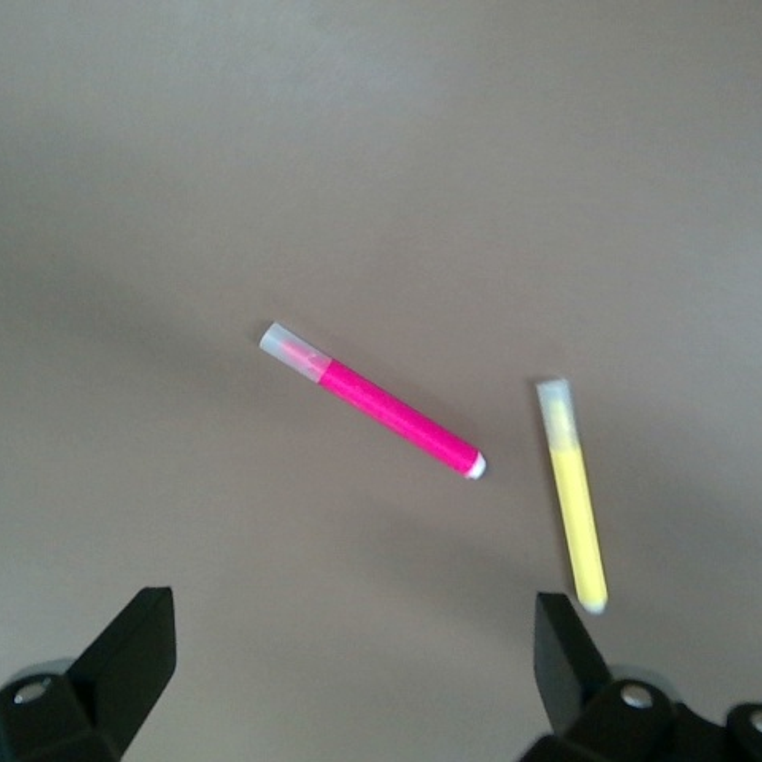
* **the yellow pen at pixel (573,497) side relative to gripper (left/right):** right
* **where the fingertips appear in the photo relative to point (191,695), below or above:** above
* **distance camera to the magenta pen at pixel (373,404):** 31.7 centimeters
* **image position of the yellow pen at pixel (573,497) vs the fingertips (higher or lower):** higher
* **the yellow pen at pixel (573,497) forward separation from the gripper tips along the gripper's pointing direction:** 15.6 centimeters
